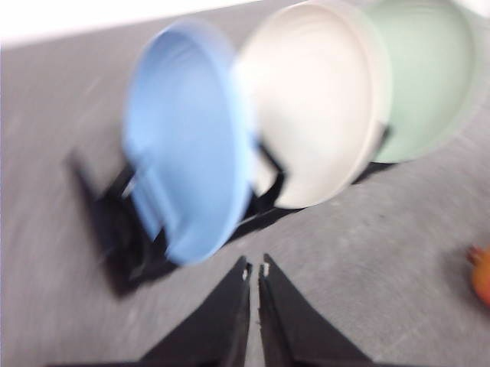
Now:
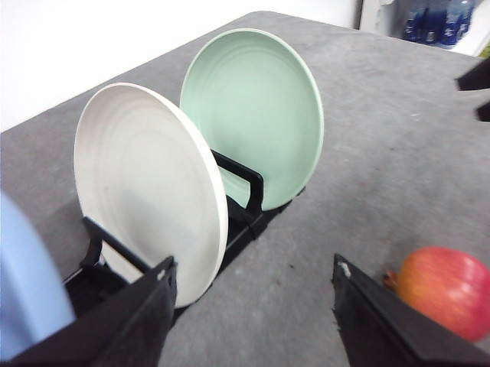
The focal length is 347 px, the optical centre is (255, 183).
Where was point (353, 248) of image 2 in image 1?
[442, 222]
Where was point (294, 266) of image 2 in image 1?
[384, 217]
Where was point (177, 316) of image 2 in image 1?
[279, 216]
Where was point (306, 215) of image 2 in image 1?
[406, 181]
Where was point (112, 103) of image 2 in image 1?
[294, 21]
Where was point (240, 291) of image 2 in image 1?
[333, 218]
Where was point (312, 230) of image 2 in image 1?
[408, 195]
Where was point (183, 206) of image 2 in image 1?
[320, 129]
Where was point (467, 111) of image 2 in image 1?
out of view
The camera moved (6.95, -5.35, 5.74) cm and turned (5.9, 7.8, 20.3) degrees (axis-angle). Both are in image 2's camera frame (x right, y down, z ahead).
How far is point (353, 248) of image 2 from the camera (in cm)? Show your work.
Match in image 1: (442, 222)
Lens distortion: small
Corrected for the turn = (442, 222) rotated by (-5.9, -7.8, -20.3) degrees = (395, 198)
Disparity in y = 198 - 248 = -50 px
Pixels from centre = 198 - 183 = 15 px
Depth = (focal length * move down - pixels from centre * move ahead) / disparity = (347 * (-5.35) - 15 * 5.74) / (-50) = (-1856.45 - 86.1) / (-50) = -1942.55 / (-50) = 38.9 cm
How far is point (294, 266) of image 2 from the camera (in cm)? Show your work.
Match in image 1: (384, 217)
Lens distortion: small
Corrected for the turn = (384, 217) rotated by (-5.9, -7.8, -20.3) degrees = (344, 213)
Disparity in y = 213 - 266 = -53 px
Pixels from centre = 213 - 183 = 30 px
Depth = (focal length * move down - pixels from centre * move ahead) / disparity = (347 * (-5.35) - 30 * 5.74) / (-53) = (-1856.45 - 172.2) / (-53) = -2028.65 / (-53) = 38.3 cm
